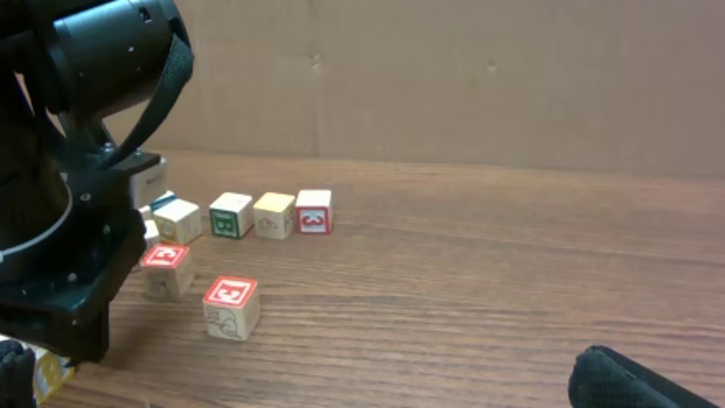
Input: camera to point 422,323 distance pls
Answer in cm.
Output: 38.6
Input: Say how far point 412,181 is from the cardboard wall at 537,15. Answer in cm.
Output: 20.7
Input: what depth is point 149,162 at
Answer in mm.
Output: 306
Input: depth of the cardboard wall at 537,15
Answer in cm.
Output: 52.9
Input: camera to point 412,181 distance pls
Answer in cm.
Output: 58.4
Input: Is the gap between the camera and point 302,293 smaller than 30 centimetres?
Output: No.
